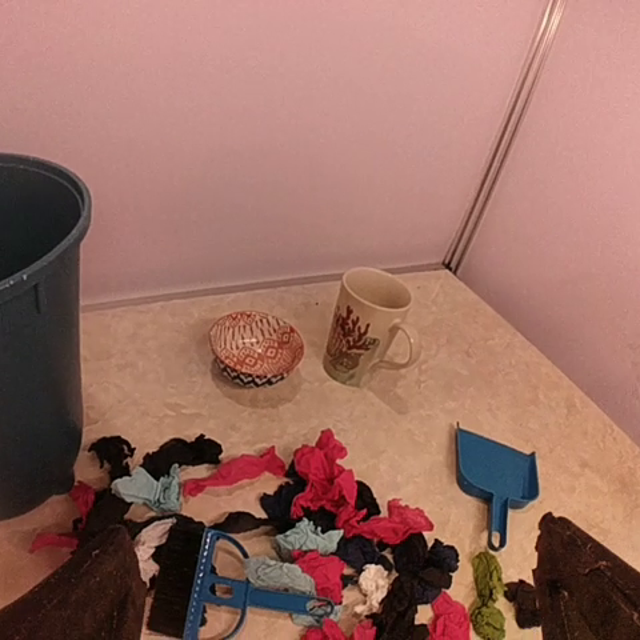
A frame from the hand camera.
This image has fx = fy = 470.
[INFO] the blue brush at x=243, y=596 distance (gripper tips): 328 millimetres.
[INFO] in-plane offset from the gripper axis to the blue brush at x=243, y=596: 77 millimetres to the left, then 281 millimetres down.
